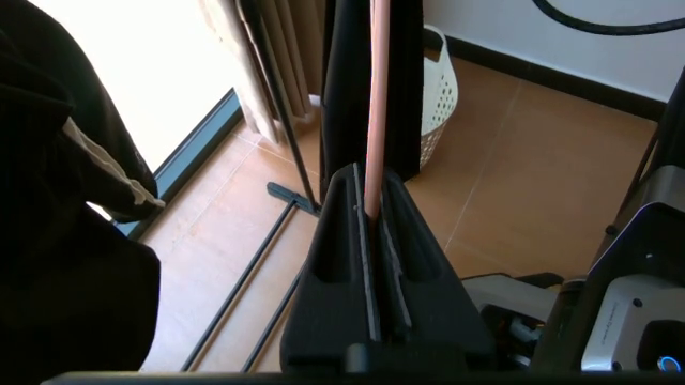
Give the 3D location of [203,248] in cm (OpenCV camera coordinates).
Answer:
(-49.9, 20.7, 128.0)

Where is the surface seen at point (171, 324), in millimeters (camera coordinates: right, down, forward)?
(-560, 444, 1154)

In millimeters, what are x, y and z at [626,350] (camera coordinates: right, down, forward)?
(248, 136, 292)

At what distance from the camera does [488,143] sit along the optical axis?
4.421ft

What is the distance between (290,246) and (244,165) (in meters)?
0.427

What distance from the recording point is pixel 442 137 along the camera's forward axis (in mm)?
1378

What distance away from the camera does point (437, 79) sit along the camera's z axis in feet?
4.078

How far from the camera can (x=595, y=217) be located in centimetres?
117.2

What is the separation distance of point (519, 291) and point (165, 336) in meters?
1.081

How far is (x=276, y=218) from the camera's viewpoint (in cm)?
130.9

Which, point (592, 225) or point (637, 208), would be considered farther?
point (592, 225)

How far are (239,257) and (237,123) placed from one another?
0.622m

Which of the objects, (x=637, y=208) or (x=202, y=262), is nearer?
(x=637, y=208)

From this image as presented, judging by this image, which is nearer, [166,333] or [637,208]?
[637,208]

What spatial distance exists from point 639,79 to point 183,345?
1.840m

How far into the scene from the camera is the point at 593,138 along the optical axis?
1.319 m

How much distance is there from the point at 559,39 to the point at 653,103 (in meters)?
0.418

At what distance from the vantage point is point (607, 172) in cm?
124.8

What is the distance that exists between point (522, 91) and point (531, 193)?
0.494m

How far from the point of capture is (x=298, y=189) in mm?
1358

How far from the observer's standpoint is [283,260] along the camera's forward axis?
122.5 centimetres
